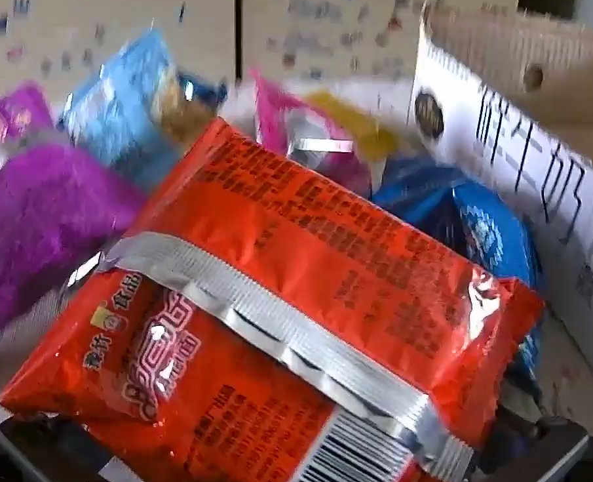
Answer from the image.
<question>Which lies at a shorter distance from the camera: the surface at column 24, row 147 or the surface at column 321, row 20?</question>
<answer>The surface at column 24, row 147.</answer>
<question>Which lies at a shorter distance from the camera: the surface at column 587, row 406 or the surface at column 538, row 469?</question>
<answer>The surface at column 538, row 469.</answer>
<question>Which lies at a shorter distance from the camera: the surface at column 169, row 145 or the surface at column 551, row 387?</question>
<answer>The surface at column 551, row 387.</answer>
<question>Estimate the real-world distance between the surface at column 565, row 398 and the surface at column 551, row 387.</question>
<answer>Approx. 0.8 centimetres.</answer>
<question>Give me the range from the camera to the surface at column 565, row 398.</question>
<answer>Approx. 15.2 centimetres.</answer>
